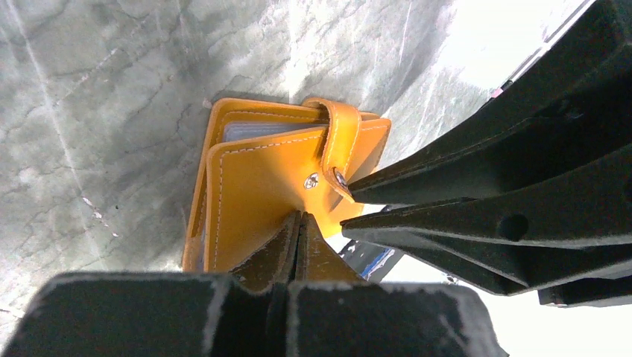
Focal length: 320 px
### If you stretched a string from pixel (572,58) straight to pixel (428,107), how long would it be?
Just about 139 mm.

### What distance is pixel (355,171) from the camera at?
Somewhere near 166 mm.

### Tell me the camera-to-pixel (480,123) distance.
118 mm.

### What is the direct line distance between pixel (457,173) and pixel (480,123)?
About 22 mm, straight-line.

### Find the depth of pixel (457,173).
131 mm.

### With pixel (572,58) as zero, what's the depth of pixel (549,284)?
Estimated 20 mm.

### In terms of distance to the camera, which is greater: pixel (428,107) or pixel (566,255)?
The farther one is pixel (428,107).

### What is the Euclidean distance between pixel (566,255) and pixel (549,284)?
Somewhere around 15 mm.

